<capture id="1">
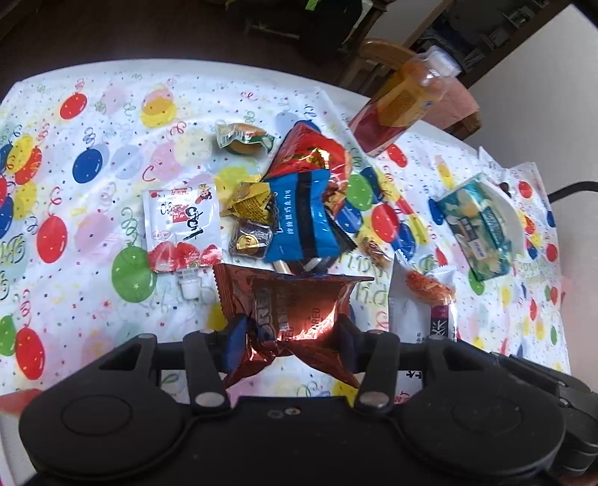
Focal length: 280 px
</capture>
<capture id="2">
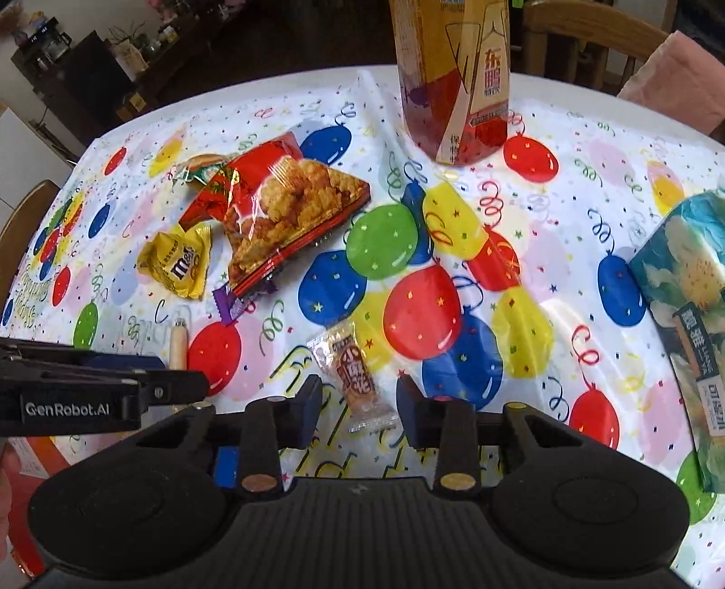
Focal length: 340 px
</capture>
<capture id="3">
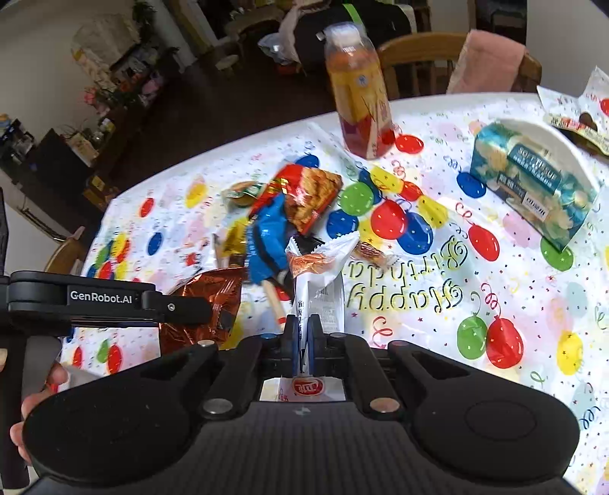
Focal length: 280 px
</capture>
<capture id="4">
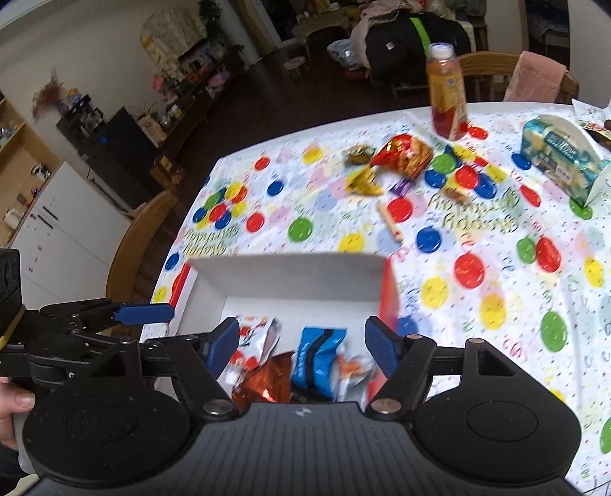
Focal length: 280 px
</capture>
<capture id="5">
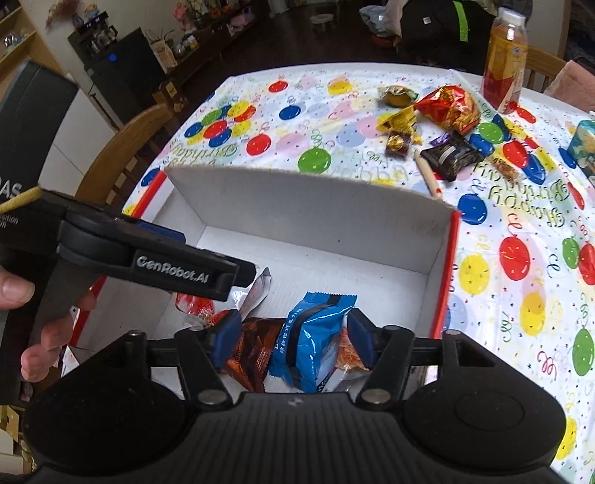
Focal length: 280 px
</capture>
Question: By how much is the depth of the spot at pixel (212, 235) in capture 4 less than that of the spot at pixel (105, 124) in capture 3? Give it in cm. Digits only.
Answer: 159.8

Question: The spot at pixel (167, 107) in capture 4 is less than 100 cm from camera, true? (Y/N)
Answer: N.

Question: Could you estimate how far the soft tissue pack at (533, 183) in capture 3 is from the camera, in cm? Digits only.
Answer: 21.5

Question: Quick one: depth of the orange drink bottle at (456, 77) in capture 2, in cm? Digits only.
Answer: 14.6

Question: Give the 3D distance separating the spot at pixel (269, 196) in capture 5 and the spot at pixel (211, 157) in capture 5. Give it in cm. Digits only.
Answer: 22.9

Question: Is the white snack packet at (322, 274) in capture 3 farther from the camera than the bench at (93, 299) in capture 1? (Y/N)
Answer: N.

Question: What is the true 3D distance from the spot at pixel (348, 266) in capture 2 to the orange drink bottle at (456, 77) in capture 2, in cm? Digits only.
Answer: 12.6

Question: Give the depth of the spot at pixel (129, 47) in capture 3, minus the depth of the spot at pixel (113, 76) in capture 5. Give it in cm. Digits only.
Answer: 97.1

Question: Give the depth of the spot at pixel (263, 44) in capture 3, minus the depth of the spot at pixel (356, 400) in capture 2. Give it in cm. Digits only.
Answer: 173.8

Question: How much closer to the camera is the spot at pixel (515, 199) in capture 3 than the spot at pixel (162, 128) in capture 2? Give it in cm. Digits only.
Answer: 7.9

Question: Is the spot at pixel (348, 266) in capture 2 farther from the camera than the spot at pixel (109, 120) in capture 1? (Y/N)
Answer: N.

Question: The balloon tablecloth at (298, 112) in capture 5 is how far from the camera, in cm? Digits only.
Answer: 42.5

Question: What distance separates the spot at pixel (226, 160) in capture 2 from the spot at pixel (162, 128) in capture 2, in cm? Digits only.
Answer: 21.0

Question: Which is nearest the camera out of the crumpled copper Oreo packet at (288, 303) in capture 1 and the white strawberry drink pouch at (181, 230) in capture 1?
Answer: crumpled copper Oreo packet

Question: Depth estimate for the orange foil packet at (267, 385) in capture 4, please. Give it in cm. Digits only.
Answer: 30.6

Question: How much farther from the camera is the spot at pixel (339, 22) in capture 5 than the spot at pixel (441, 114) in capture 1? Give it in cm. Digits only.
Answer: 174.7

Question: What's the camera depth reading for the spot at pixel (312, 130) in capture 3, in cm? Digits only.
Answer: 41.5

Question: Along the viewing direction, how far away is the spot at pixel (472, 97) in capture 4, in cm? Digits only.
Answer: 70.4

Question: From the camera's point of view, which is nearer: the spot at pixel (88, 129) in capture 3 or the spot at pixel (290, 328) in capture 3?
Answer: spot at pixel (290, 328) in capture 3

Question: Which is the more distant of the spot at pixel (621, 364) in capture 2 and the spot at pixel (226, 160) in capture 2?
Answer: spot at pixel (226, 160) in capture 2

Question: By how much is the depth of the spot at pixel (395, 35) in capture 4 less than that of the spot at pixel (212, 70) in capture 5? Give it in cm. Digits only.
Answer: 107.5

